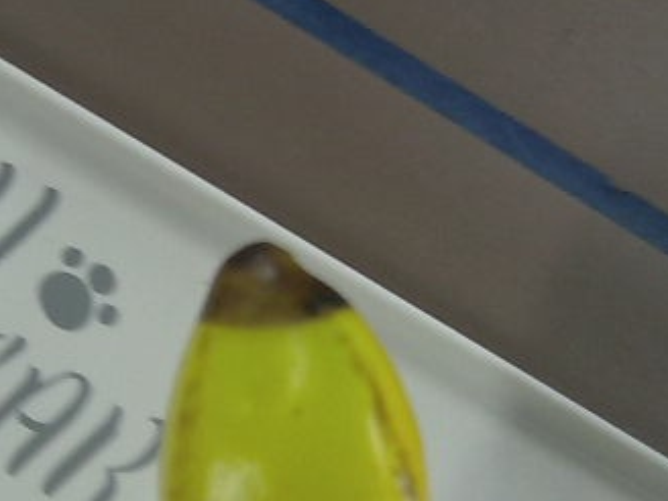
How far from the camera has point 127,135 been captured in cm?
23.2

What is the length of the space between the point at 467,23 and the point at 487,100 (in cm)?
2.1

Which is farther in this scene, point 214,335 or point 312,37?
point 312,37

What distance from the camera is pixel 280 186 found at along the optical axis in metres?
0.24

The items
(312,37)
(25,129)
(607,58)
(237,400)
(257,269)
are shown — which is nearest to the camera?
(237,400)

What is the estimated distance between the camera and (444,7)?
25.4 cm

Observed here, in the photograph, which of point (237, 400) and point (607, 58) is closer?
point (237, 400)

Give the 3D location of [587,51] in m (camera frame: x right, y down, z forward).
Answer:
(0.068, -0.054, 0.264)

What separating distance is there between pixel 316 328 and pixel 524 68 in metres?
0.14

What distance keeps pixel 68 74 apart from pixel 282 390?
13.0 centimetres

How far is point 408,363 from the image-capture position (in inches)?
9.71

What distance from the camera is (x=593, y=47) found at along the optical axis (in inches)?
10.40

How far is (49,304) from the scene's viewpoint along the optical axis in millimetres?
225

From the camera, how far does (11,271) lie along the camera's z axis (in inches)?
8.77

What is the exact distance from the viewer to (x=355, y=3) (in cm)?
24.8

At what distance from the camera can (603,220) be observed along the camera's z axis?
264 mm

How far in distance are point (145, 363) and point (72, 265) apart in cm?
3.0

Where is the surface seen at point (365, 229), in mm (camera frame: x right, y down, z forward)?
(8, -6, 247)

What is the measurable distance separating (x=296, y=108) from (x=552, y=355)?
0.307 feet

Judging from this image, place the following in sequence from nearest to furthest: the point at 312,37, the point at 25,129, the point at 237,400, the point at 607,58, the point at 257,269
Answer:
the point at 237,400
the point at 257,269
the point at 25,129
the point at 312,37
the point at 607,58

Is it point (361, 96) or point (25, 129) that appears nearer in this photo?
point (25, 129)

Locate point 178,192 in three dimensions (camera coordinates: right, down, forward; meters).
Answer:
(-0.038, -0.014, 0.231)
